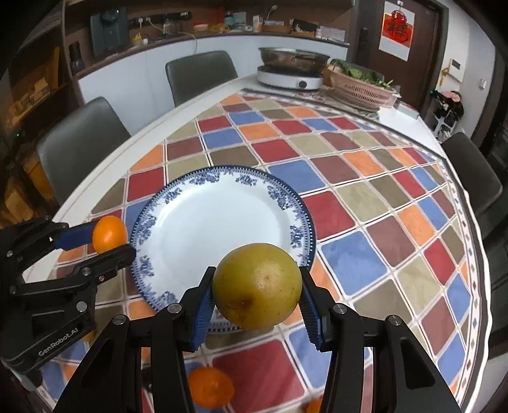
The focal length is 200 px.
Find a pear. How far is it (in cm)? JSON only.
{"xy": [257, 285], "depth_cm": 7.6}
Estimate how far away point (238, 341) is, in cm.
15.4
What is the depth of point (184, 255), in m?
0.203
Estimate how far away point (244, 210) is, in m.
0.240
